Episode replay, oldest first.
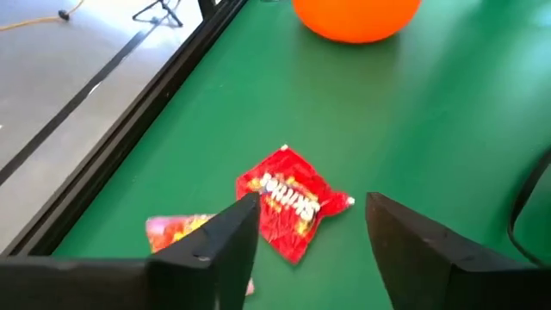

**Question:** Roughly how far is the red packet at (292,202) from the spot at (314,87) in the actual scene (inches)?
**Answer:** 5.4in

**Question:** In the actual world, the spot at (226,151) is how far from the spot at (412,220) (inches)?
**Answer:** 7.8in

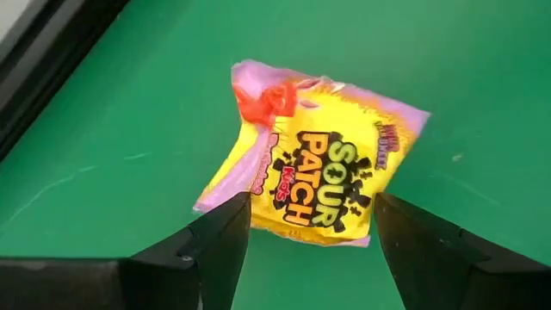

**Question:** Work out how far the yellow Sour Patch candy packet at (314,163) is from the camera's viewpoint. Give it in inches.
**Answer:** 4.2in

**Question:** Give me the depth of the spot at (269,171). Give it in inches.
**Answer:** 4.2in

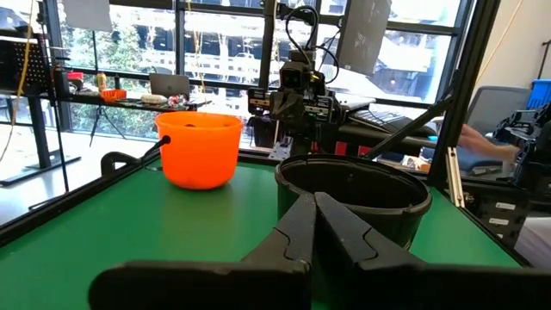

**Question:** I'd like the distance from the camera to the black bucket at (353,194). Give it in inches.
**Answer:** 16.3in

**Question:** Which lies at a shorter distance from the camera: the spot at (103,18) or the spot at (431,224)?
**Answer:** the spot at (431,224)

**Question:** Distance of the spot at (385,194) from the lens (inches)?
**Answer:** 15.2in

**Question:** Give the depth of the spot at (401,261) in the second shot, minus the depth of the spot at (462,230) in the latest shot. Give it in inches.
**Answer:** -16.8in

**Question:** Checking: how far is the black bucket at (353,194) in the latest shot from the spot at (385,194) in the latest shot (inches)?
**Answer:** 1.8in

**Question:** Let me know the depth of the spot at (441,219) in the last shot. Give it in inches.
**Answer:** 21.5in

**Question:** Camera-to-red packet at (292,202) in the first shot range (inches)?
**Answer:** 8.3in

